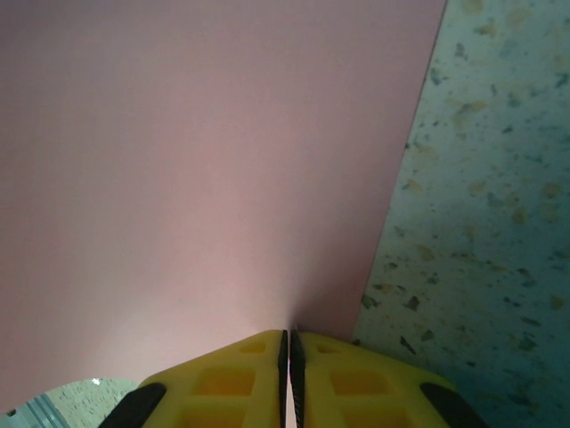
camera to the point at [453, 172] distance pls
Close to 6.0 centimetres.
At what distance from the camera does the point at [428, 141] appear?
Depth: 6.1 centimetres.
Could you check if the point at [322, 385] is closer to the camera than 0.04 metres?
No
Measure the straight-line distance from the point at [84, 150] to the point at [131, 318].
Around 6.3 centimetres.
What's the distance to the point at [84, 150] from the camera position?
Approximately 11.5 centimetres.
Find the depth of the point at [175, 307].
About 11.7 centimetres.
